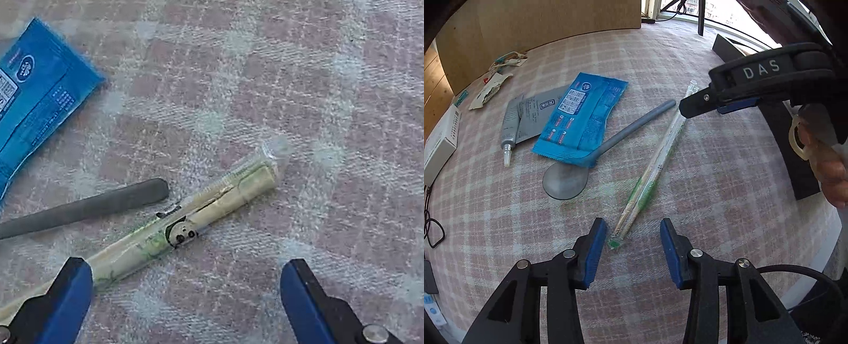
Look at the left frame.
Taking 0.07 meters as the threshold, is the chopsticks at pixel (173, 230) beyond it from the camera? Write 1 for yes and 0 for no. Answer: 1
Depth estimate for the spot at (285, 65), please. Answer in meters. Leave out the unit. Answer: 0.145
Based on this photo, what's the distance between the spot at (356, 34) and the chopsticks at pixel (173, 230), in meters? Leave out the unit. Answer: 0.115
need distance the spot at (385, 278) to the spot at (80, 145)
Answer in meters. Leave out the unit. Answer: 0.141
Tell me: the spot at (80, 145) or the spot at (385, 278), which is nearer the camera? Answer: spot at (385, 278)
